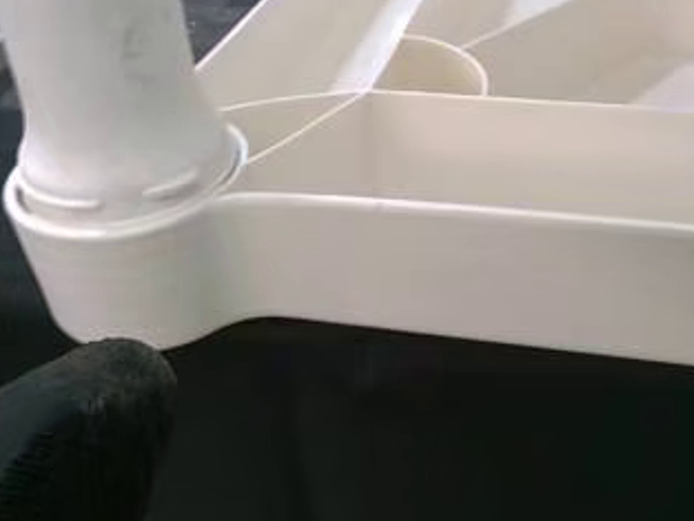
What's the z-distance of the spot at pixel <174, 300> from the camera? 8.4 in or so.
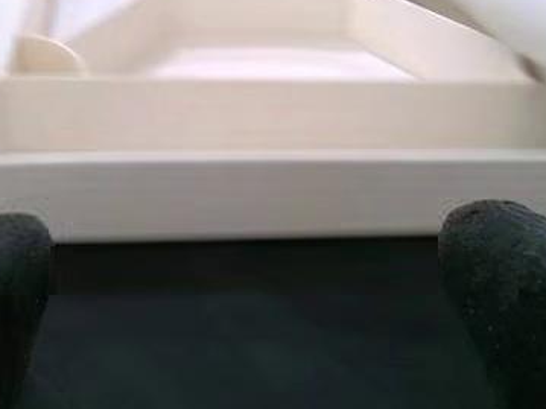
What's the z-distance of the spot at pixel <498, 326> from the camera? 3.5 in or so.
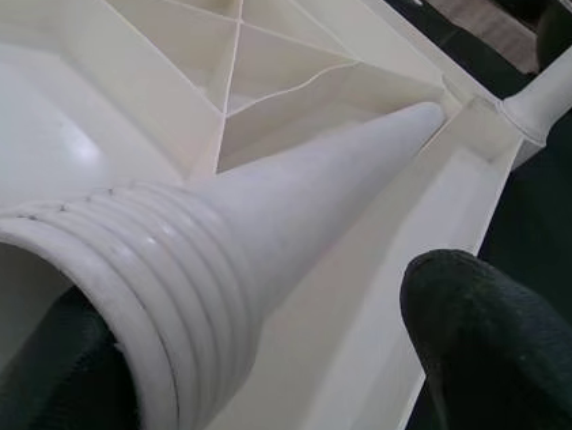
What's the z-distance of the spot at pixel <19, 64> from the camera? 7.3 in or so.
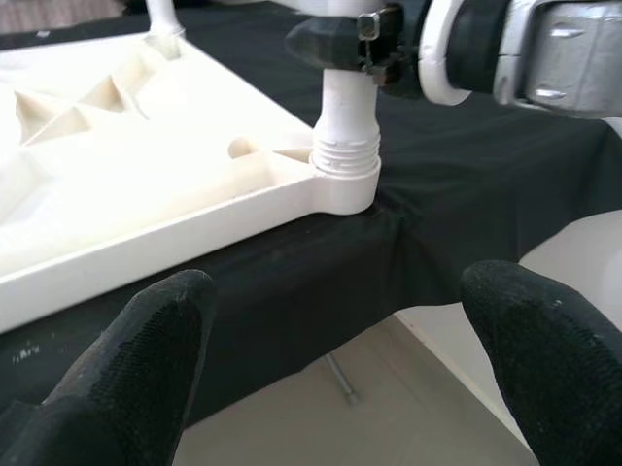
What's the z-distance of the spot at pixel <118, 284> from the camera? 9.4 in or so.
